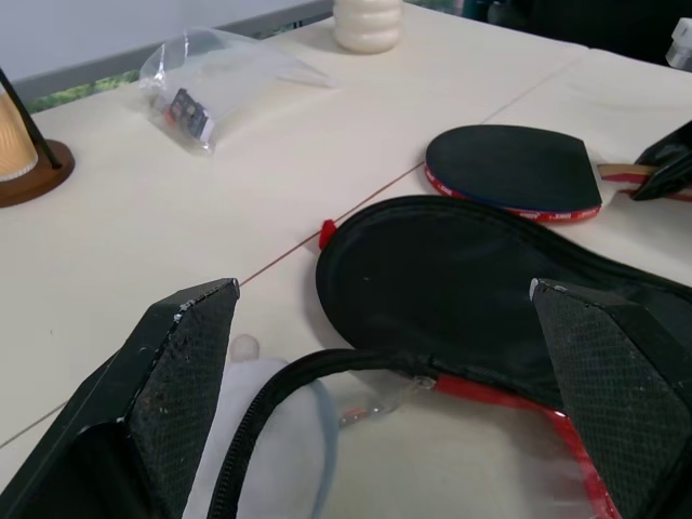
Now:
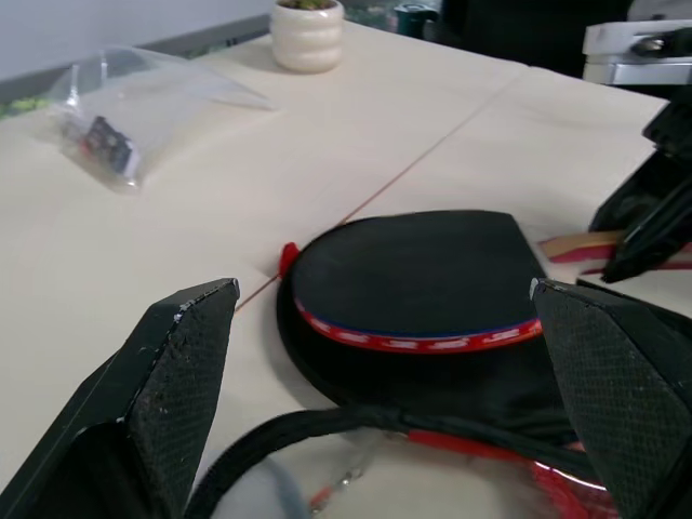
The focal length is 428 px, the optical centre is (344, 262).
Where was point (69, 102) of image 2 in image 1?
[157, 76]
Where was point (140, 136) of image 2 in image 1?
[214, 106]
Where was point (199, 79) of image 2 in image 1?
[267, 58]
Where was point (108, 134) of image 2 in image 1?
[188, 104]
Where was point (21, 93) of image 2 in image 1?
[113, 70]
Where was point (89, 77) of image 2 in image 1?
[173, 55]
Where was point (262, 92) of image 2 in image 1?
[323, 71]
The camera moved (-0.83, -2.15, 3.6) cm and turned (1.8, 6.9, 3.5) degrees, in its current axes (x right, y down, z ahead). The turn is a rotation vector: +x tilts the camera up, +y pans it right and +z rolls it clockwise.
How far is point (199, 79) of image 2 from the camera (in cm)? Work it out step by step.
Same point in image 1: (267, 58)
Lens distortion: small
With the camera's turn undone = (267, 58) rotated by (-1.8, -6.9, -3.5) degrees = (202, 75)
Shift in y = 75 - 79 = -4 px, too small to triangulate
Depth: about 46.2 cm
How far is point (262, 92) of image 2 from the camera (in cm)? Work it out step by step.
Same point in image 1: (323, 71)
Lens distortion: small
With the camera's turn undone = (323, 71) rotated by (-1.8, -6.9, -3.5) degrees = (260, 87)
Shift in y = 87 - 92 = -5 px, too small to triangulate
Depth: about 51.4 cm
